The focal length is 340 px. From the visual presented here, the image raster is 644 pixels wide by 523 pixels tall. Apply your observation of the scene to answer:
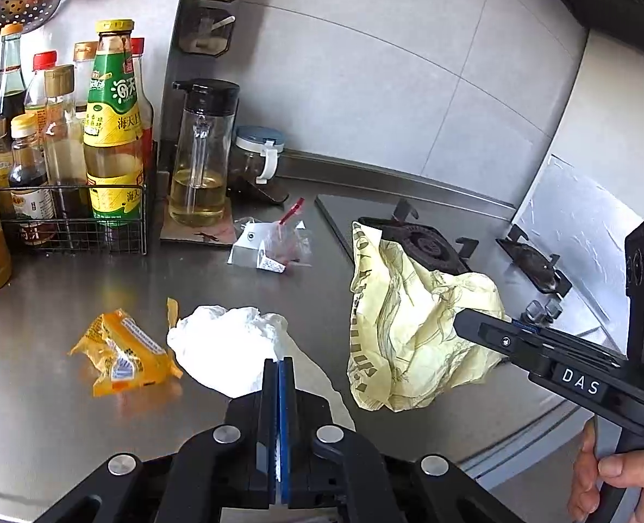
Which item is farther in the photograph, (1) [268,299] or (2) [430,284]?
(1) [268,299]

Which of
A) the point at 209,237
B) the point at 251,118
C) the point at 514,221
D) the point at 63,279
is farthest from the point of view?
the point at 514,221

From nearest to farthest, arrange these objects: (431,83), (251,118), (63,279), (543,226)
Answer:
(63,279) → (251,118) → (431,83) → (543,226)

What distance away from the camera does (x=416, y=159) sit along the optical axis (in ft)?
2.510

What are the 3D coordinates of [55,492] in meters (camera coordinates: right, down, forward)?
(-0.185, 0.164, 0.136)

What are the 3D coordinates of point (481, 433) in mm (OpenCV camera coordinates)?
(185, 185, 308)

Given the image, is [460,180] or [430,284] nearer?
[430,284]

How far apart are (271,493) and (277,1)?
2.098 feet

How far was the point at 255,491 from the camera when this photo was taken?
62 mm

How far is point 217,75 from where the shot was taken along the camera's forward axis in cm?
50.6

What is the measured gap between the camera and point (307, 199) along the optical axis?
0.613 metres

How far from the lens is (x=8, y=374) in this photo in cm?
18.4

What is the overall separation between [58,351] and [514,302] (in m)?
0.680

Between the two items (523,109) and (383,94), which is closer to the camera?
(383,94)

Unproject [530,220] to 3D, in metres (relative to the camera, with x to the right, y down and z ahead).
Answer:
(0.684, -0.143, 0.933)

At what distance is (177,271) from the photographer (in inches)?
14.15

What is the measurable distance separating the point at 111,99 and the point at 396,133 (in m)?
0.599

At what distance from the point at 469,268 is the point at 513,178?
0.554 meters

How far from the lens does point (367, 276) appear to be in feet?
0.703

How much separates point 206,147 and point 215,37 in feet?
0.661

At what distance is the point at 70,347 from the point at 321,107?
585mm

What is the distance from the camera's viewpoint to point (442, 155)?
779 millimetres

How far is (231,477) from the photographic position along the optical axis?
0.065m
